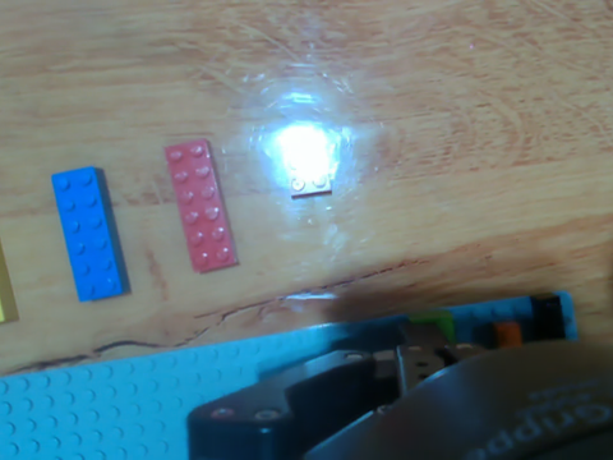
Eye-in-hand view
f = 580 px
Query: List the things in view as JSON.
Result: ["blue brick", "red brick", "yellow brick", "small brick under glare", "light blue studded baseplate", "green piece", "orange piece", "black piece", "dark gripper", "wooden surface"]
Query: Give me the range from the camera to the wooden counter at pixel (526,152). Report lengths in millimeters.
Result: 223
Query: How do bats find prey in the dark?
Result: Many bats use echolocation, making calls and listening for the echoes.
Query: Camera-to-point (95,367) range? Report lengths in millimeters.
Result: 222
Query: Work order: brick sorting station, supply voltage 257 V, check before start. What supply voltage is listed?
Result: 257 V
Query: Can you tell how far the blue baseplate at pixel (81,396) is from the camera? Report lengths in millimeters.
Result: 221
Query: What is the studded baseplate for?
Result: Building with toy bricks
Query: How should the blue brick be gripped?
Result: Gently, by its long sides
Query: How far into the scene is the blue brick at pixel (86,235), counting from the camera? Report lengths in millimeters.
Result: 218
